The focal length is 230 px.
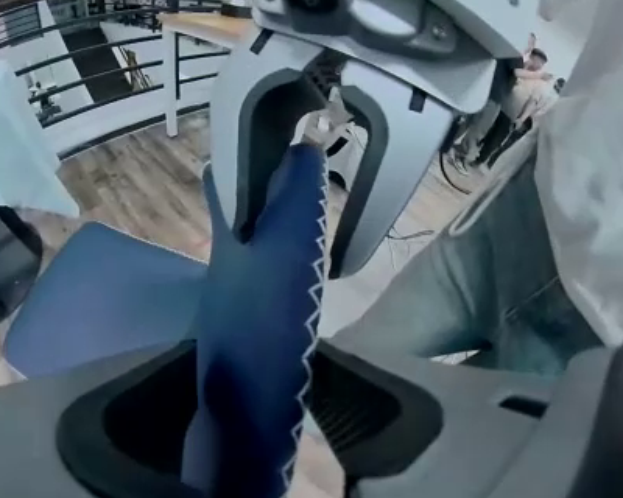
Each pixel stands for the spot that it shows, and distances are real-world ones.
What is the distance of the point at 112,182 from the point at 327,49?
1.359 m

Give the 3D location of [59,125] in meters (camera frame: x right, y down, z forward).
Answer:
(-1.534, -0.784, 0.810)

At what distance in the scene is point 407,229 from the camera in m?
1.505

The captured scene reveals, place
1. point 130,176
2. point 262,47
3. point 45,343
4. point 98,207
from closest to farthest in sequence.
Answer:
point 262,47 < point 45,343 < point 98,207 < point 130,176

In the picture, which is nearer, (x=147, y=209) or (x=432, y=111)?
(x=432, y=111)

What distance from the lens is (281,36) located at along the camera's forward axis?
0.083 meters

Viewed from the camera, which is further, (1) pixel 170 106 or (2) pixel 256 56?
(1) pixel 170 106

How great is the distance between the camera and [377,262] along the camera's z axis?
130.1cm

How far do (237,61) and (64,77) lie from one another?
4532 millimetres

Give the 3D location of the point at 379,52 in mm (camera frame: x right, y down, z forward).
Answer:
(32, -79, 80)

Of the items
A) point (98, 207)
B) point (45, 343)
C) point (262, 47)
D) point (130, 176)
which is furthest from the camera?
point (130, 176)

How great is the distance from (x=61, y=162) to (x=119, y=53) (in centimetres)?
536.6

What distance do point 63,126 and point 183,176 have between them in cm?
94.7

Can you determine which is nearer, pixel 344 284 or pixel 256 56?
pixel 256 56

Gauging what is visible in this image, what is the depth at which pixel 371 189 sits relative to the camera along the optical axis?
103mm

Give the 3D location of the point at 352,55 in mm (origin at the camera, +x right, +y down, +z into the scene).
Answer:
(22, -80, 82)

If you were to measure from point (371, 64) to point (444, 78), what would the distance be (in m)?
0.031

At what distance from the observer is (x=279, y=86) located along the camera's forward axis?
0.306 ft

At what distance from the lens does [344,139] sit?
1.287 m

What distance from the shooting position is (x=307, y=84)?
0.099 m

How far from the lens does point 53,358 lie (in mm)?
253

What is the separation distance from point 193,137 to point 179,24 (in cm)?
73.8

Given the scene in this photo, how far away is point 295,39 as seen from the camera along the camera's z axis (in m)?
0.083
